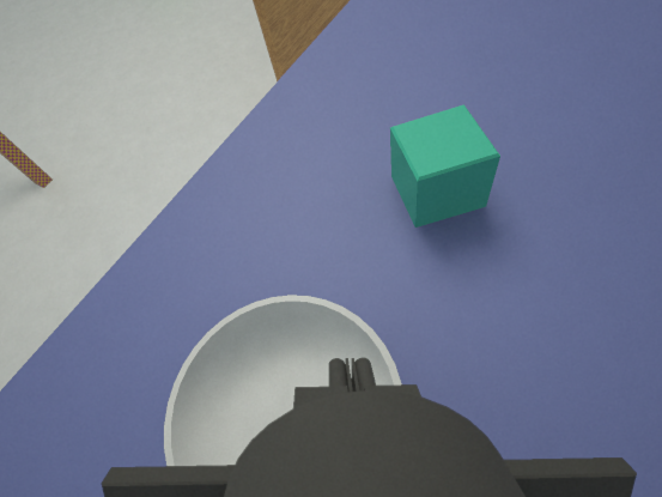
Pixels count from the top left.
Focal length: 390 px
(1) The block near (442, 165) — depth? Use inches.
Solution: 7.6 inches
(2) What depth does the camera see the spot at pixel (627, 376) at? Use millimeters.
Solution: 168 millimeters
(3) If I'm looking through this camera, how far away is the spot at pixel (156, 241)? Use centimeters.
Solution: 25.0 centimeters
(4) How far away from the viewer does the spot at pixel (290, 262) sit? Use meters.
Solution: 0.225 meters
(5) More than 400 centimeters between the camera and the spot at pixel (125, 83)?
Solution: No
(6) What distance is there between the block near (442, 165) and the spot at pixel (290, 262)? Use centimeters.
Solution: 9.6 centimeters
